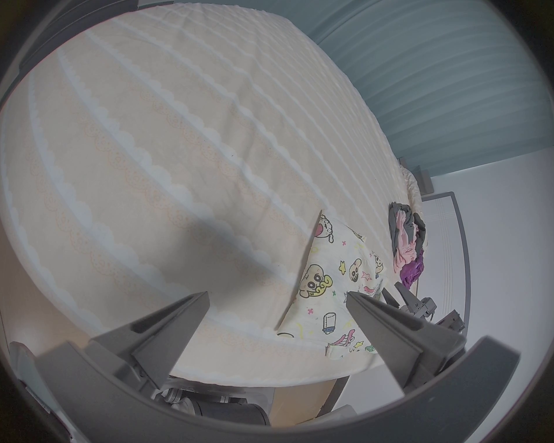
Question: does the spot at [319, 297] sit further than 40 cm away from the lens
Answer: no

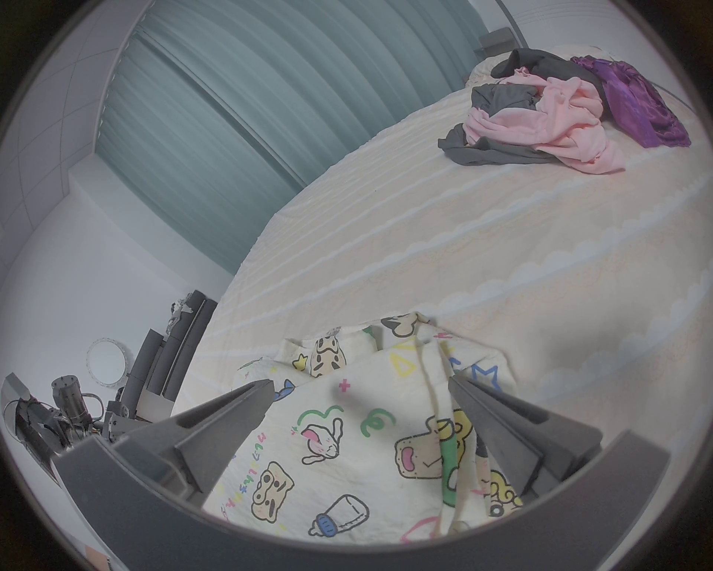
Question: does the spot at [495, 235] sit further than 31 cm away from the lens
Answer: no

